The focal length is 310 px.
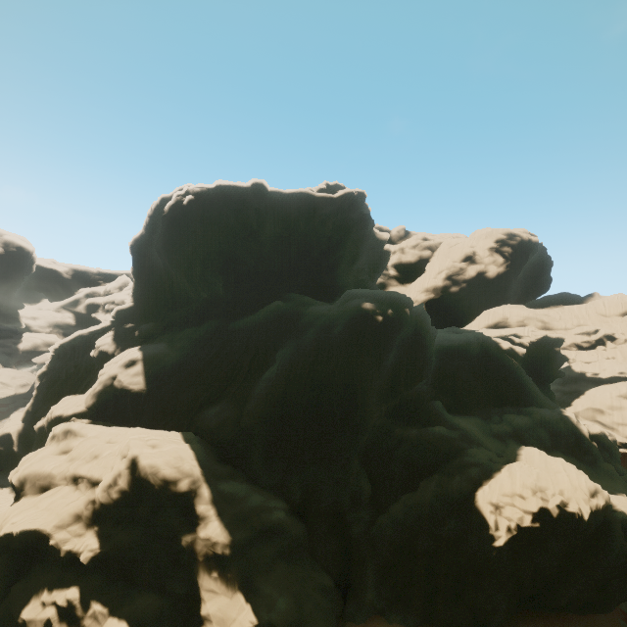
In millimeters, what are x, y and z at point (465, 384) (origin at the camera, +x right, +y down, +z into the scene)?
(18876, 8801, 38844)

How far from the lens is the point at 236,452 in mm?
31625

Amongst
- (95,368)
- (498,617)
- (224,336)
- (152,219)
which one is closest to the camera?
(498,617)

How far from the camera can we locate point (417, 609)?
21391 mm

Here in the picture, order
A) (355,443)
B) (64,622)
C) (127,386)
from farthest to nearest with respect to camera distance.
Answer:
(127,386)
(355,443)
(64,622)

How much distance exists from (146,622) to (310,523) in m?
13.2

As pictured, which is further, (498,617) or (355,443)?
(355,443)

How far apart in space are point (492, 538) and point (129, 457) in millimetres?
25866

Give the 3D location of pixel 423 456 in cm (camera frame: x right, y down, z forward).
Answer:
(1020, 1319, 2902)

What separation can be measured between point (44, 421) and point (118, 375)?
12.2 meters

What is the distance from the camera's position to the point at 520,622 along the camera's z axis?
69.0 feet

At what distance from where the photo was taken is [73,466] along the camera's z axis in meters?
24.4

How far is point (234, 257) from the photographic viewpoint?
4541cm

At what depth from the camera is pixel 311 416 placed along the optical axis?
3077 cm

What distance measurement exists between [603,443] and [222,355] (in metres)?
45.5

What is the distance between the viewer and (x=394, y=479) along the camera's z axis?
98.0 feet

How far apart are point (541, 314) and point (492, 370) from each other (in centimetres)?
4664

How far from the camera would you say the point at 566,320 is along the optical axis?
7300 cm

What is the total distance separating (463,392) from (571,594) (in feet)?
67.7

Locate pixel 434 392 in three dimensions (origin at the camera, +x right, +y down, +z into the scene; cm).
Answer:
(1455, 948, 3769)

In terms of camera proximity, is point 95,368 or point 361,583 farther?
point 95,368

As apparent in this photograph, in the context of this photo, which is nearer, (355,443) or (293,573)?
(293,573)

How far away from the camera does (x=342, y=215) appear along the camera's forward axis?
172 feet
